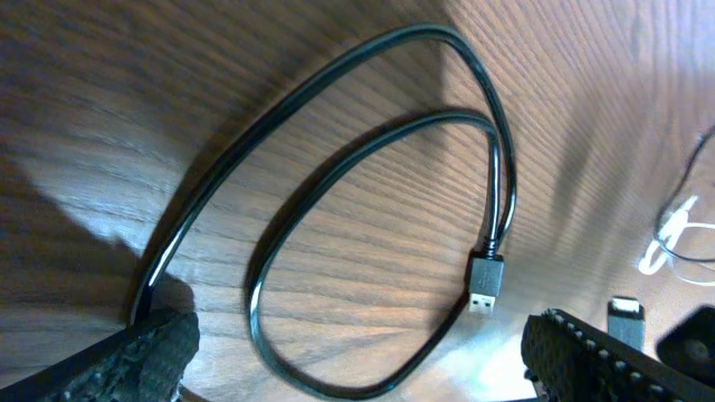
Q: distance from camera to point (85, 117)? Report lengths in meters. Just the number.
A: 0.067
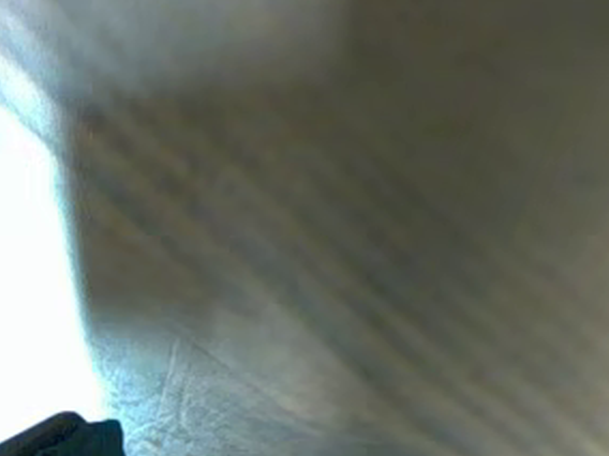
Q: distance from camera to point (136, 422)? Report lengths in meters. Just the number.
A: 0.155
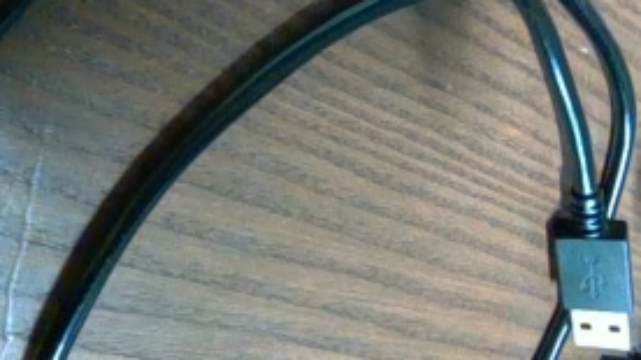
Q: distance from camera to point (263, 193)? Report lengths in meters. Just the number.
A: 0.119
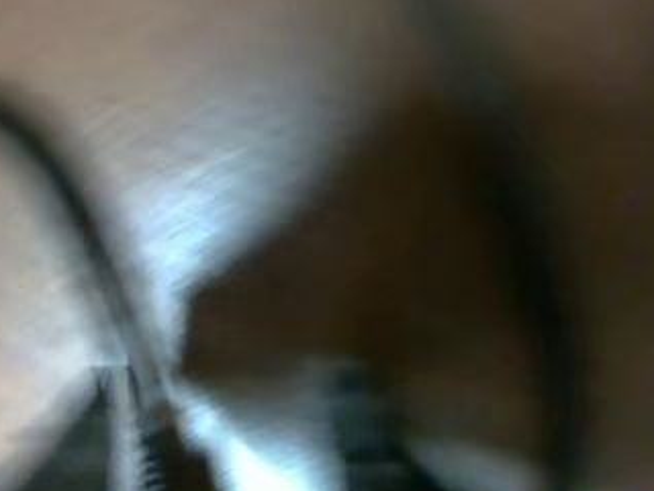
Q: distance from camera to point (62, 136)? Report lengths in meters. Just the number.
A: 0.102
